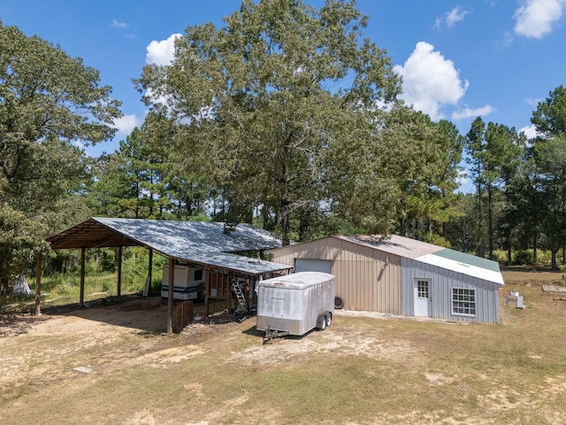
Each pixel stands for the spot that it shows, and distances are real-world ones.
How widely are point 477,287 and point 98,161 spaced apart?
1874 centimetres

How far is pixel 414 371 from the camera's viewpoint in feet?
34.7

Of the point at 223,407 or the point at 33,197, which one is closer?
the point at 223,407

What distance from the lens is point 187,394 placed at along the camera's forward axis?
9180mm

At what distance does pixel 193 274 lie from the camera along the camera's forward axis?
22062 millimetres

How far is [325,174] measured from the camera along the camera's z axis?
23.1m

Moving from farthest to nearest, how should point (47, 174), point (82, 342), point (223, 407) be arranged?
1. point (47, 174)
2. point (82, 342)
3. point (223, 407)

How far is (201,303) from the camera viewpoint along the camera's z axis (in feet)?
73.3

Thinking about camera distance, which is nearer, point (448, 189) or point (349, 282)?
point (349, 282)

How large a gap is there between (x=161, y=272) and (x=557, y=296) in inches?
1021

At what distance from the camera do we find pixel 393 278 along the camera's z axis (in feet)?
59.8

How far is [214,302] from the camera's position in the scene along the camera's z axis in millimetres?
22734

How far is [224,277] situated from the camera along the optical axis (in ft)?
75.7

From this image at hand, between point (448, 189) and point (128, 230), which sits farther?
point (448, 189)

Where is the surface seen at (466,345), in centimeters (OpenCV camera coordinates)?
(620, 450, 1294)

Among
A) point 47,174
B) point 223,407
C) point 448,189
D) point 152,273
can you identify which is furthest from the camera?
point 448,189

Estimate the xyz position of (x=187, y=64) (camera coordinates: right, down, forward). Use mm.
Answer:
(-5510, -8506, 21984)

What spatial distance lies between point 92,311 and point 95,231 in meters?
4.37

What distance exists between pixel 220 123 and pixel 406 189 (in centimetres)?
1828

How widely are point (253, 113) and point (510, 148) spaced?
32803mm

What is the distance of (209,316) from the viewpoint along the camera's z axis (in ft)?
59.5

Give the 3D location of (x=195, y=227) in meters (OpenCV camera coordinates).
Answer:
(-6.00, 1.01, 26.38)

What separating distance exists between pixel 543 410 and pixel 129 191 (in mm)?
37651
